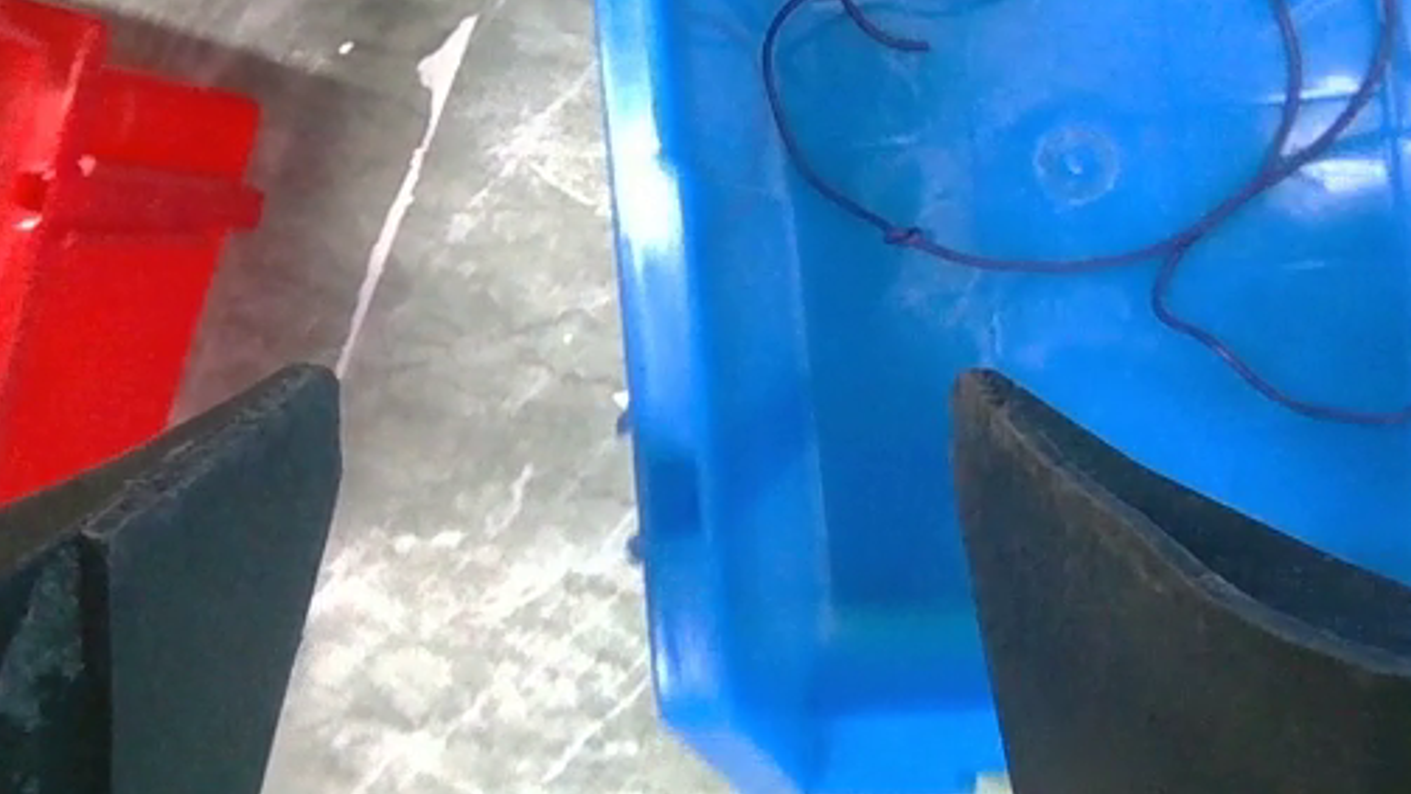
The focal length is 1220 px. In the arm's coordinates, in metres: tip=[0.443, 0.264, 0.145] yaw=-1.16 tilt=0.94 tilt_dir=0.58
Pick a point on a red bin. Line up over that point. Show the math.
Red bin: at (29, 166)
Spot straight below the gripper: (675, 381)
Offset right in the image ≈ -0.133 m
Offset up in the image ≈ 0.036 m
Image right, in the arm's axes = (cos(yaw), sin(yaw)) = (cos(-1.16), sin(-1.16)) = (0.399, -0.917)
Image up, in the arm's axes = (-sin(yaw), cos(yaw)) = (0.917, 0.399)
Move = offset right · image right + offset up · image up = -0.133 · (0.399, -0.917) + 0.036 · (0.917, 0.399) = (-0.020, 0.136) m
New position = tip + move = (0.443, 0.264) + (-0.020, 0.136) = (0.423, 0.400) m
Length of the move = √((-0.020)² + 0.136²) = 0.137 m
Lined up to begin with (within 0.02 m)? 0.137 ≥ 0.02, so no
